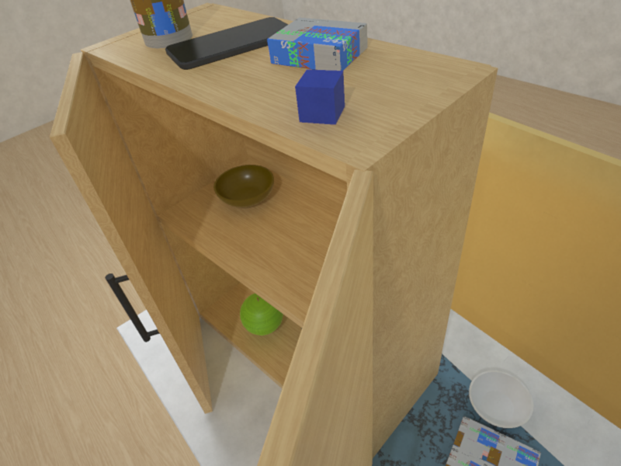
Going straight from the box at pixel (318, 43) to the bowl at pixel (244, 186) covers 37.8 centimeters.
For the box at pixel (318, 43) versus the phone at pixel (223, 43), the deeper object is the phone.
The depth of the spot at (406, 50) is 47.4 centimeters.
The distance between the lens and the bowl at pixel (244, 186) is 78.1 centimeters.
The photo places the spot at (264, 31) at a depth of 53.5 centimeters.
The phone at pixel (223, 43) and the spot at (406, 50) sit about 20.8 centimeters from each other.
